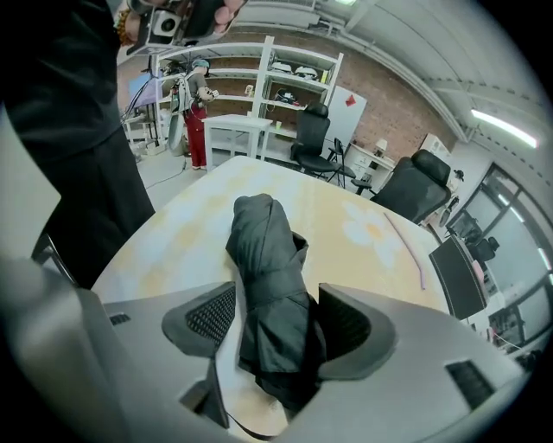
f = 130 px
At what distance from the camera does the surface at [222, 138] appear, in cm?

The distance between the lens and the surface at [222, 138] is 233.6 cm.

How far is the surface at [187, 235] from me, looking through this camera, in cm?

Measured from the camera, the surface at [187, 235] is 15.9 cm away.

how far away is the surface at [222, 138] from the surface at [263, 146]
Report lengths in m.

Straight-line distance, the surface at [263, 146] to the surface at [222, 138]: 1.167 m.

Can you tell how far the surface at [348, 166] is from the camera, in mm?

The surface at [348, 166] is at a depth of 2325 mm.

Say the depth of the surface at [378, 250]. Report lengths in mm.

The surface at [378, 250] sits 209 mm from the camera.

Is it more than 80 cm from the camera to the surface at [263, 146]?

yes

